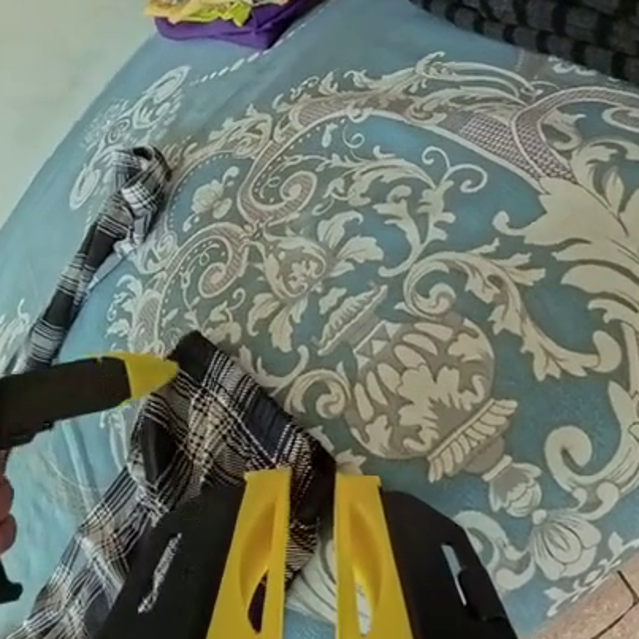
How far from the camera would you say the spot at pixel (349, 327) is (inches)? 7.8 in.
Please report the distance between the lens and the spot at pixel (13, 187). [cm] 68.6 cm.
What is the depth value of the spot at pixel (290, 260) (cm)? 24.2 cm.
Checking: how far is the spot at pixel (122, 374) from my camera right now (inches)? 7.8 in.
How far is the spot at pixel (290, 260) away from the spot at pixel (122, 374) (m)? 0.104 m.
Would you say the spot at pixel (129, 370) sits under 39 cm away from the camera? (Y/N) Y.
